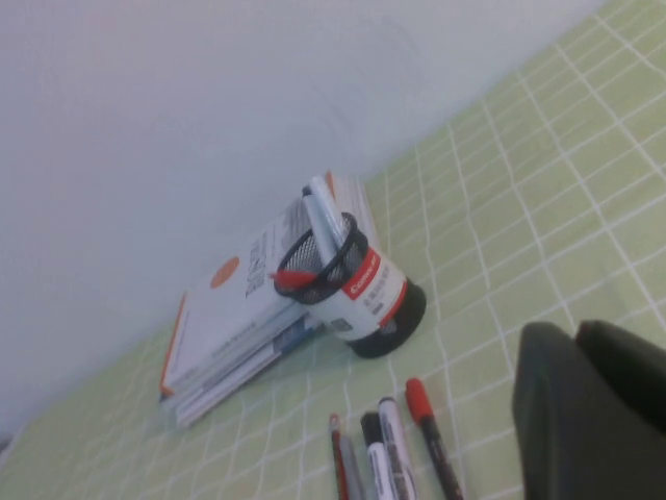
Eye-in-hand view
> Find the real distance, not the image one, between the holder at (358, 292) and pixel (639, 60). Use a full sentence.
Measured point to point, the holder at (358, 292) and pixel (639, 60) are 12.7 inches apart.
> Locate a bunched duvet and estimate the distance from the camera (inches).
I don't see a bunched duvet.
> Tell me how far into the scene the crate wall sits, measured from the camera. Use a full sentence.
I can't spot any crate wall.
